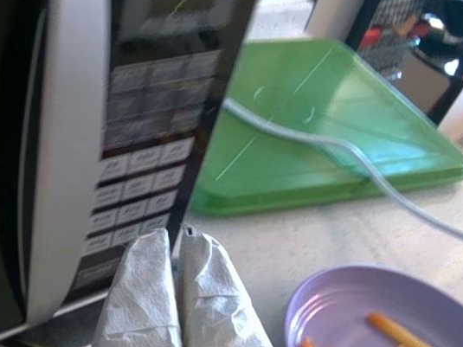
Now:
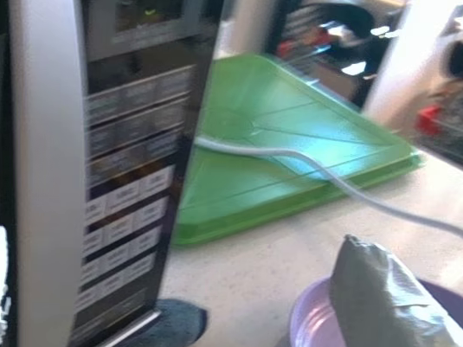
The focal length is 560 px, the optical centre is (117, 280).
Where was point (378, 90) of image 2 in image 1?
out of view
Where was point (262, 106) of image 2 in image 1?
[325, 93]
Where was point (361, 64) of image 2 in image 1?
[454, 63]
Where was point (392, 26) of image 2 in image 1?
out of view
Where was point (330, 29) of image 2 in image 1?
[431, 21]
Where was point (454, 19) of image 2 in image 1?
out of view
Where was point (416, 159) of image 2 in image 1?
out of view
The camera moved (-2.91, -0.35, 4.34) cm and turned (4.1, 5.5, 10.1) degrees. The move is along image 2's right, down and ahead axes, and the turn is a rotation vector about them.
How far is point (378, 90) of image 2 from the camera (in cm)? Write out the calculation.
In image 1: out of view, so can't triangulate
Depth by eye: about 142.8 cm
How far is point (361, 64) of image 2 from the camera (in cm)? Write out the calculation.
In image 1: (454, 63)
Lens distortion: too large to triangulate
Depth by eye: about 142.7 cm
